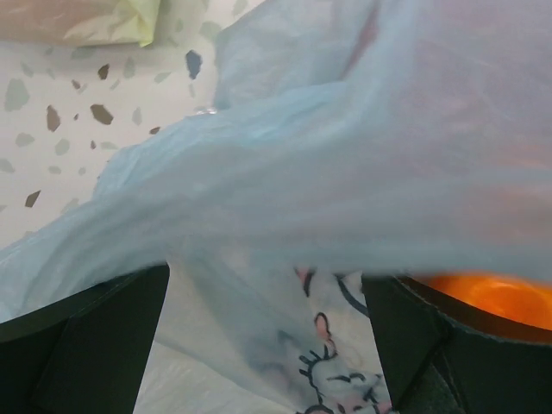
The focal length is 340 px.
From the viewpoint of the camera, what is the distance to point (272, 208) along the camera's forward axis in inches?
9.28

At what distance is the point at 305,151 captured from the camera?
0.238 meters

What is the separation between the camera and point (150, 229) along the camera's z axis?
0.733ft

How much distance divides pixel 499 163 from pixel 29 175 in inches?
14.32

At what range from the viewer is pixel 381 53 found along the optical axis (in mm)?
240

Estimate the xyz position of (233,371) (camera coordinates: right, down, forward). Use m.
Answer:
(-0.039, 0.129, 0.267)

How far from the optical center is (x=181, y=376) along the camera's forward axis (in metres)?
0.275

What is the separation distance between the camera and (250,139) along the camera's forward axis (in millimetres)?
241

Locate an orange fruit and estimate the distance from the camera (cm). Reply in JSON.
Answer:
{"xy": [492, 293], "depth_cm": 20.2}

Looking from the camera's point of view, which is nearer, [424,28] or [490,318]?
[490,318]

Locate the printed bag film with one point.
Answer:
[345,172]

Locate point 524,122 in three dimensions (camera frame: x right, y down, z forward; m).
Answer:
(0.170, -0.061, 0.232)

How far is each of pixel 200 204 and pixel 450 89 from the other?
0.638 ft

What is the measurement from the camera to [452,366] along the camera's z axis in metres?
0.074

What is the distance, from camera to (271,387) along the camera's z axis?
263 millimetres

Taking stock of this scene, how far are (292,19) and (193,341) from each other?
0.258 meters

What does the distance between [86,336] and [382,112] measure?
0.220m

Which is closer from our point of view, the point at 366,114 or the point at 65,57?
the point at 366,114

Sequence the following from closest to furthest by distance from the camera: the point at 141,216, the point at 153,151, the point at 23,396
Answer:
the point at 23,396 < the point at 141,216 < the point at 153,151
